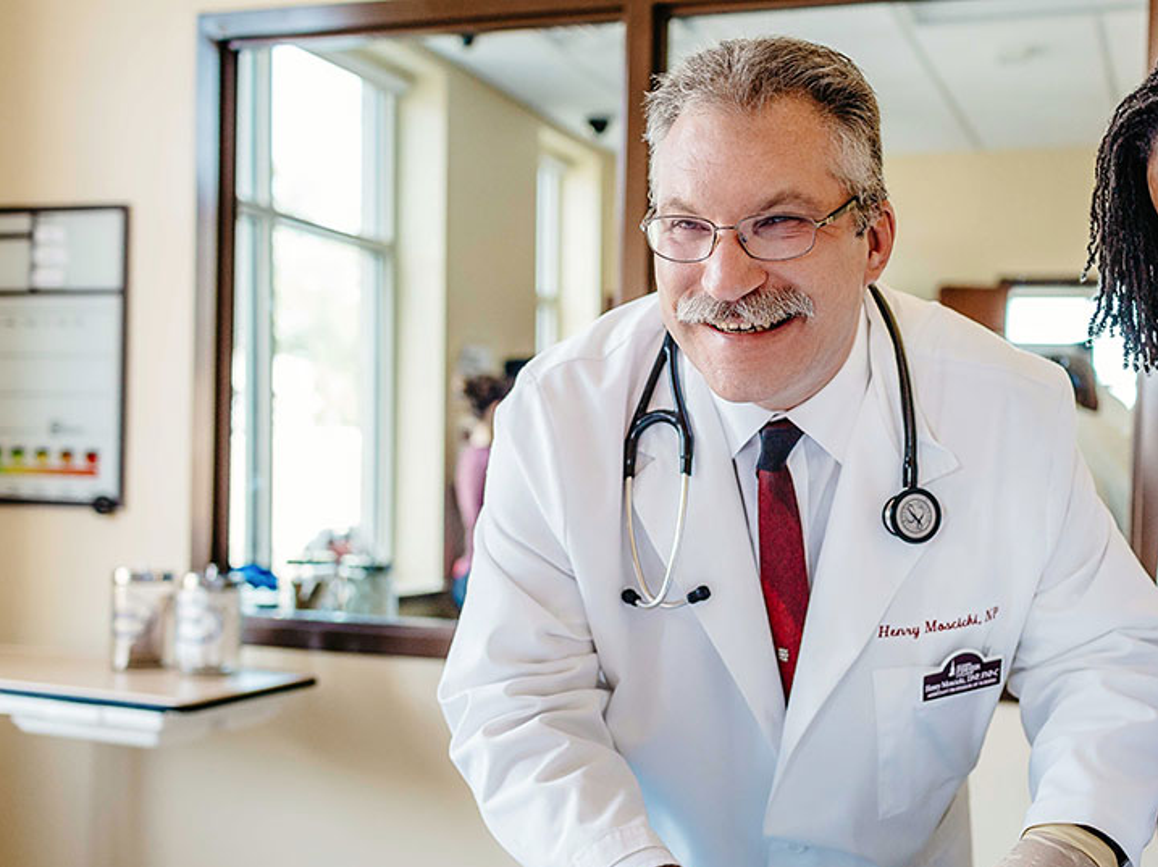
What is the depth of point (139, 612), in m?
2.541
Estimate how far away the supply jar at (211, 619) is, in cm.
250.6
